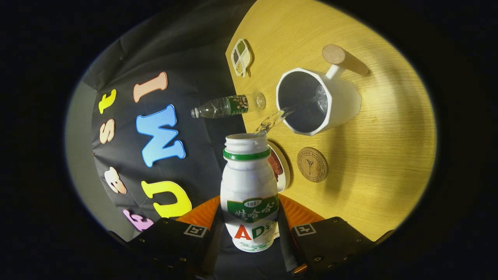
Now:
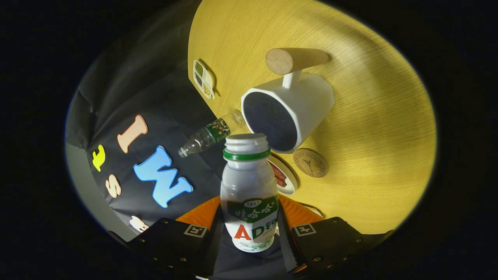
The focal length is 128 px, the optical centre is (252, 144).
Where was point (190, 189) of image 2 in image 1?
[182, 155]
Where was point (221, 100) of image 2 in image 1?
[250, 80]
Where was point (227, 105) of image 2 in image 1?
[253, 86]
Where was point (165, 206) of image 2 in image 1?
[149, 165]
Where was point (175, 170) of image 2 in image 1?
[176, 132]
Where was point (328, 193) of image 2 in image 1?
[313, 201]
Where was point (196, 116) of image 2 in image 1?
[218, 90]
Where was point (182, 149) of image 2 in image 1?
[195, 109]
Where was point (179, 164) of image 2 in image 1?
[182, 127]
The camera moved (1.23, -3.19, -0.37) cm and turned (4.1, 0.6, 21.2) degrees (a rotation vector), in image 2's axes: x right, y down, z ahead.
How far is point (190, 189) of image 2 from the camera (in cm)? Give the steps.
Match in image 1: (182, 155)
Lens distortion: too large to triangulate
Depth by eye ≈ 60.7 cm
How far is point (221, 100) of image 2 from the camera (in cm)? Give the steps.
Match in image 1: (250, 80)
Lens distortion: too large to triangulate
Depth by eye ≈ 42.1 cm
